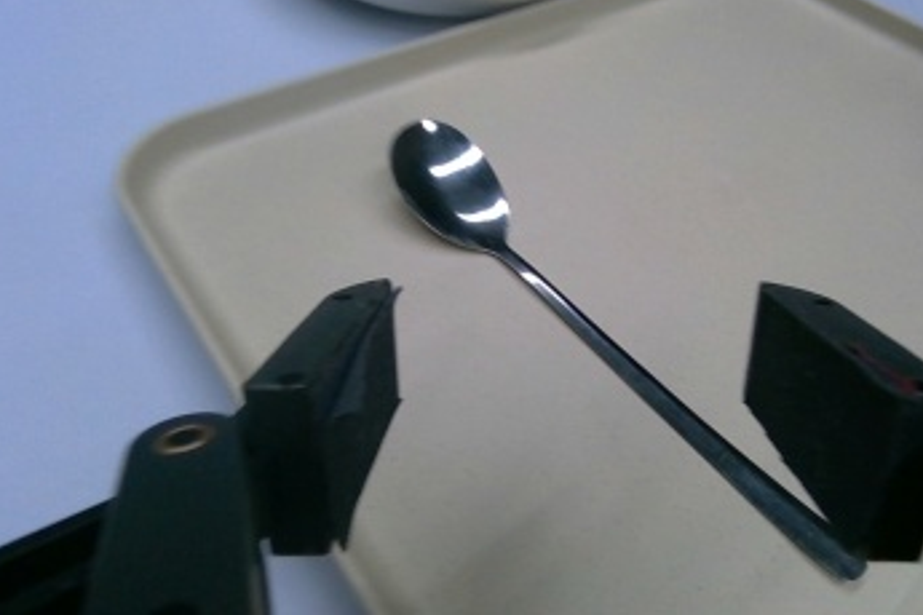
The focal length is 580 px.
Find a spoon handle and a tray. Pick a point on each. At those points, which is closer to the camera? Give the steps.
Spoon handle: pixel (798, 522), depth ≈ 15.0 cm
Tray: pixel (739, 135), depth ≈ 25.6 cm
Comparison: 15.0 < 25.6
Answer: spoon handle
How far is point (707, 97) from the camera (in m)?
0.272
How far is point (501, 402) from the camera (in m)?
0.164
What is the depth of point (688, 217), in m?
0.219
